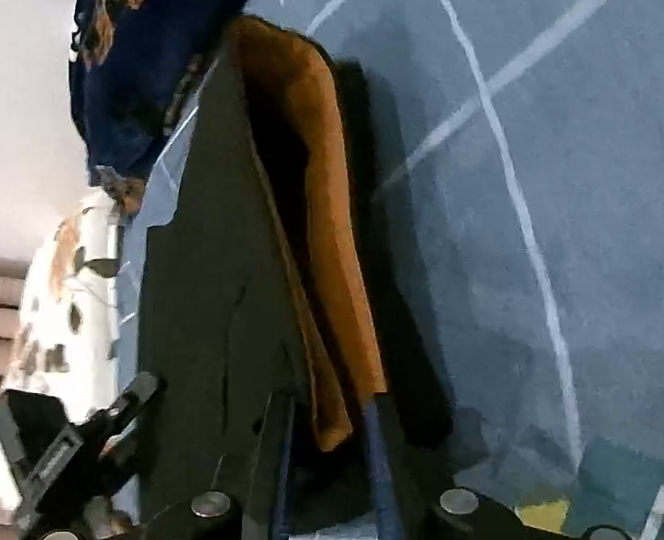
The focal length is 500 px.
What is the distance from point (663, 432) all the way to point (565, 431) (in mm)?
26

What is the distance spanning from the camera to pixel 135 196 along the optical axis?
0.624 metres

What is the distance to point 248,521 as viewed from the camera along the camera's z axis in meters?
0.076

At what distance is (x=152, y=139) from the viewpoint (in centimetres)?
51.9

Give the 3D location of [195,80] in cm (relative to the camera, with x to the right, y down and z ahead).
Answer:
(-13.2, -18.5, 44.7)

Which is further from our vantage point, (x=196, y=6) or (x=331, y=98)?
(x=196, y=6)

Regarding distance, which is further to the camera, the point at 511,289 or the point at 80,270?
the point at 80,270

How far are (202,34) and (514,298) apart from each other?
0.388 m

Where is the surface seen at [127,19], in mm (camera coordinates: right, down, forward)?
(-194, -239, 403)

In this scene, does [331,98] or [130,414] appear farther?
[130,414]

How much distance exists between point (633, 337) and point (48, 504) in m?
0.361

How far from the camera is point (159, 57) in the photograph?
0.424m

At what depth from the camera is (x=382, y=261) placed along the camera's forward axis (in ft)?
0.582

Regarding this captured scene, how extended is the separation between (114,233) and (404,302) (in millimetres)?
719

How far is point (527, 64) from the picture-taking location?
0.130 meters

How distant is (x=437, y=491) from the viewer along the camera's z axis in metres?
0.083

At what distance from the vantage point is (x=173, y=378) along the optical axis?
314 millimetres
